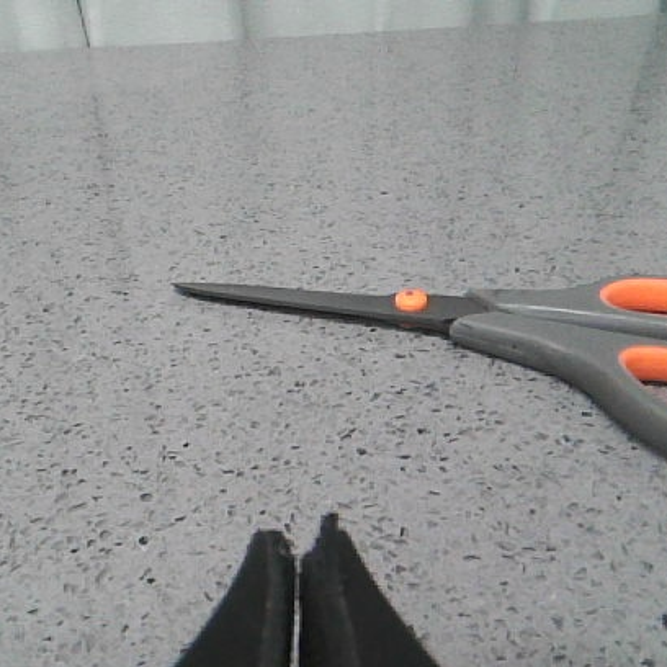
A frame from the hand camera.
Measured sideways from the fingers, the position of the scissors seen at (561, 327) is 7.7 centimetres right.
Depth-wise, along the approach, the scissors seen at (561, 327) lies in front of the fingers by 12.0 centimetres.
